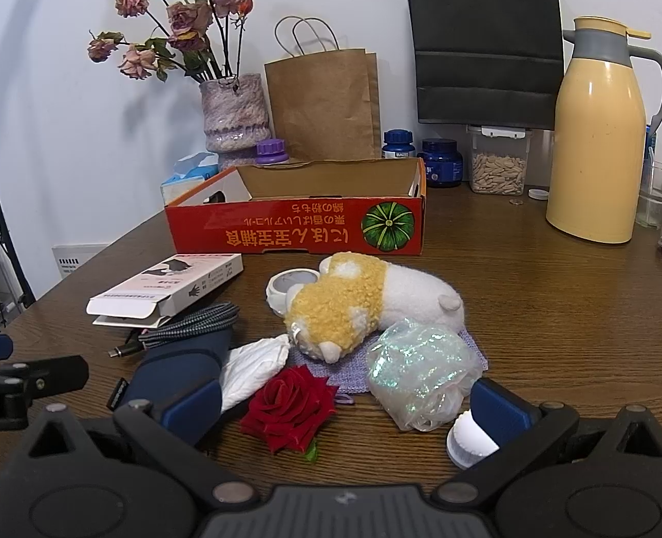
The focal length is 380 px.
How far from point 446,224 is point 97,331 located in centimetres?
45.6

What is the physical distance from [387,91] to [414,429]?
0.654 meters

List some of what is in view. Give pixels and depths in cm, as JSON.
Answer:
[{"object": "plush toy", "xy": [367, 305], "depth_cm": 27.1}, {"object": "crinkled plastic bag", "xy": [418, 371], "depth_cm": 19.8}, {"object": "yellow thermos", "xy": [598, 135], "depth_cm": 37.4}, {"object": "small white cap", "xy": [470, 438], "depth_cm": 18.5}, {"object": "wooden table", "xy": [578, 330], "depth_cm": 28.1}]

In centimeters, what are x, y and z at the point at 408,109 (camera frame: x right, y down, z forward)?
(14.9, -31.6, 69.4)

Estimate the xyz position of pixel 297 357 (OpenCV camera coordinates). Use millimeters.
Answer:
(-25, 64, 273)

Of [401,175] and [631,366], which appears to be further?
[401,175]

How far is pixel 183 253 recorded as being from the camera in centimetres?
49.4

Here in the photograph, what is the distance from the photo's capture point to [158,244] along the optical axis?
1.815ft

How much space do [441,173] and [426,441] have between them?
1.795 feet

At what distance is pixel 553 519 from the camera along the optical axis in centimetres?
4.1

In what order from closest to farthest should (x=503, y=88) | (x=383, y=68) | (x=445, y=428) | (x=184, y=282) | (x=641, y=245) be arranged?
(x=445, y=428)
(x=184, y=282)
(x=641, y=245)
(x=503, y=88)
(x=383, y=68)

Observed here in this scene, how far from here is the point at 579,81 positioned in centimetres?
37.3

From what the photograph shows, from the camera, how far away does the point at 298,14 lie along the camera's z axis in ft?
2.128

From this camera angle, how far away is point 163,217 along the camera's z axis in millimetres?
677

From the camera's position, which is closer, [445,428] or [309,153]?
[445,428]

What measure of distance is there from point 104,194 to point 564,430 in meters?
1.186

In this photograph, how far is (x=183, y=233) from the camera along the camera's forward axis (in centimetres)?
47.7

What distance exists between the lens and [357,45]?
658mm
